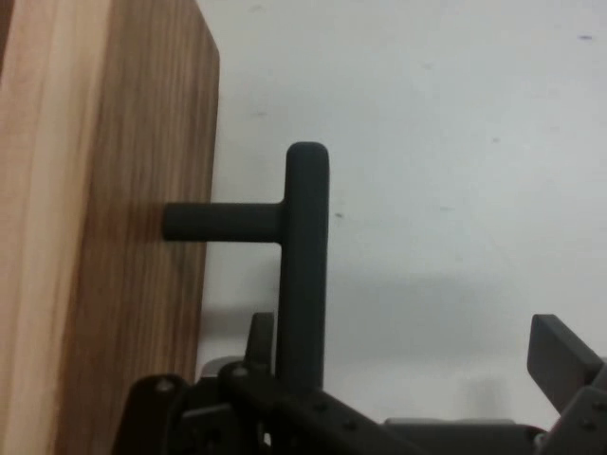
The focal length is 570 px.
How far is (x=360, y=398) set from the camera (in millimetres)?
245

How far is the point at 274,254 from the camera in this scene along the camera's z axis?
26.2cm
